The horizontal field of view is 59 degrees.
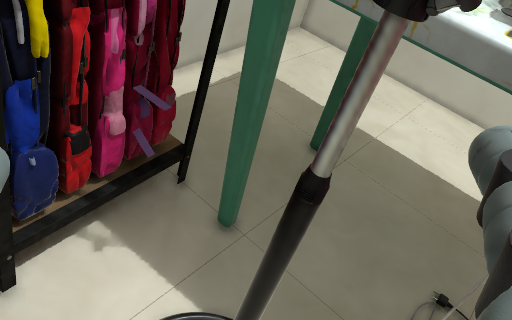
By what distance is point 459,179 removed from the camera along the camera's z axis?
1.746 metres

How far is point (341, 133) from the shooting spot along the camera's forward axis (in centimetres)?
43.5

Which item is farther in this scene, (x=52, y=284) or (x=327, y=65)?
(x=327, y=65)

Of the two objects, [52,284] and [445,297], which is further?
[445,297]

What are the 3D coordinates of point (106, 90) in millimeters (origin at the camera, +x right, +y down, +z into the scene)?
(-299, -139, 899)

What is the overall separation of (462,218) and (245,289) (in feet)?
2.901

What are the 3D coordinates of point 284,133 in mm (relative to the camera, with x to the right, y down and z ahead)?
(104, -97, 1644)

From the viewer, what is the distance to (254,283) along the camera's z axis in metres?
0.593

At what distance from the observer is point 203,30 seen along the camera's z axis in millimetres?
1777

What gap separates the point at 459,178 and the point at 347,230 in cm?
67.6

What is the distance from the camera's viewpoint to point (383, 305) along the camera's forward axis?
1162 millimetres

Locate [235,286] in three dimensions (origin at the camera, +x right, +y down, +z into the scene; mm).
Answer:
(-49, 303, 1077)

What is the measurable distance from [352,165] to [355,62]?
0.382 m

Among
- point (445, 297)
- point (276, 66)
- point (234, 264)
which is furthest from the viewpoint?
point (445, 297)

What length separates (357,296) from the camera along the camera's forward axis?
1.160 meters

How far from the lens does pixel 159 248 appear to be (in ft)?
3.606

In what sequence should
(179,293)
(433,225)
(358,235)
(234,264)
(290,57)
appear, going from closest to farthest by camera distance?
(179,293), (234,264), (358,235), (433,225), (290,57)

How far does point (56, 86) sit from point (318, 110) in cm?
121.0

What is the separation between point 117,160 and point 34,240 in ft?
0.783

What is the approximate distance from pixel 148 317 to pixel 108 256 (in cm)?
18.0

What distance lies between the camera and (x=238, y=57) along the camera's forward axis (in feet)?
6.587

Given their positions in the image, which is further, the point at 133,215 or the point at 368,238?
the point at 368,238

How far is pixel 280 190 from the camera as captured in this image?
1.394 meters
